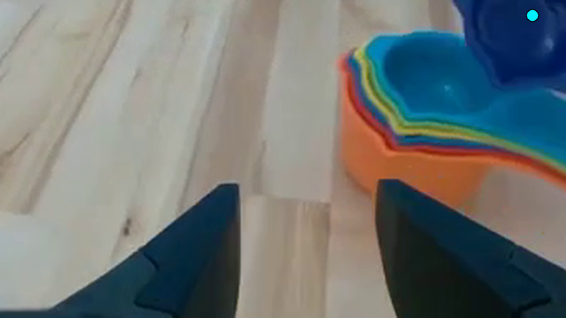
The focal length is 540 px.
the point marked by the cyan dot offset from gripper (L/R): Right 3.9 inches
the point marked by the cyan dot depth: 8.3 inches
